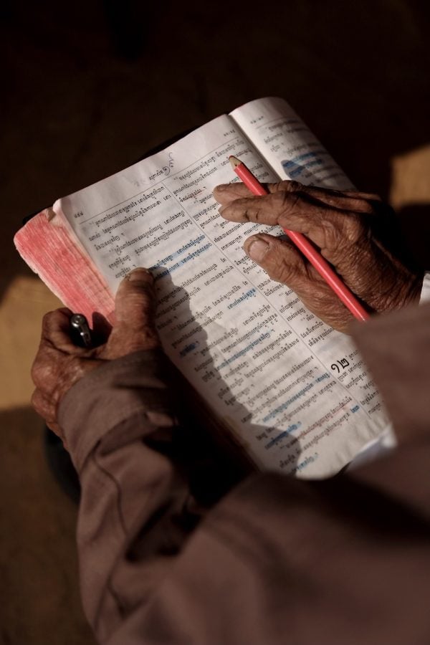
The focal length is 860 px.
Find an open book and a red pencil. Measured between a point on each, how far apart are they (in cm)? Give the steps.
Open book: pixel (218, 287), depth ≈ 50.4 cm
Red pencil: pixel (306, 246), depth ≈ 50.2 cm
Difference across the image ≈ 5.6 cm
Depth difference = 50.4 − 50.2 = 0.2 cm
Total distance = √(difference across the image² + depth difference²) = √(5.6² + 0.2²) = 5.6 cm
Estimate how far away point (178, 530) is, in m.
0.406
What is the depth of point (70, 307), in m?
0.500
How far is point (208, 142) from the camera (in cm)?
53.7
